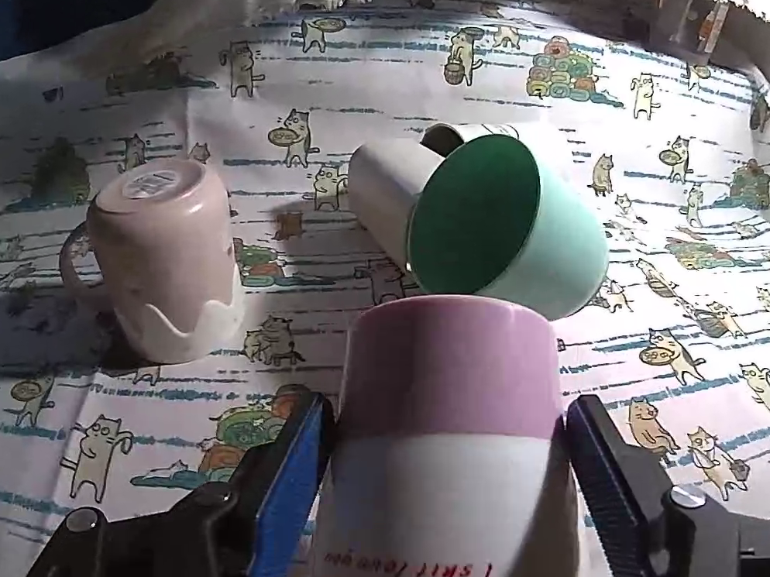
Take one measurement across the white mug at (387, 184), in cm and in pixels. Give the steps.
Real size ≈ 7.6 cm
Endpoints: (371, 235), (403, 138)
Size in pixels = √((403 - 371)² + (235 - 138)²) = 102 px
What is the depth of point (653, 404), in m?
0.24
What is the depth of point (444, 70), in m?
0.40
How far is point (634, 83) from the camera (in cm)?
43.2
